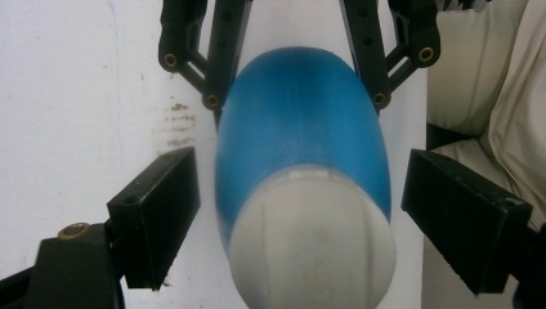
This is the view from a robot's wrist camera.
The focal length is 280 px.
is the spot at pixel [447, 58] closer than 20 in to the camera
Yes
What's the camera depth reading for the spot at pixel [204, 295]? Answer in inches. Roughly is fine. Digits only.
11
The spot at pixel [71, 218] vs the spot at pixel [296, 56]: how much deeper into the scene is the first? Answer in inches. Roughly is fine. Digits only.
8
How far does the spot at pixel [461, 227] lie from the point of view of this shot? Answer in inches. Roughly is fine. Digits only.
4
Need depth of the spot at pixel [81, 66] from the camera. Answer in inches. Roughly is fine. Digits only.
11
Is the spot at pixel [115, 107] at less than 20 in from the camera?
Yes
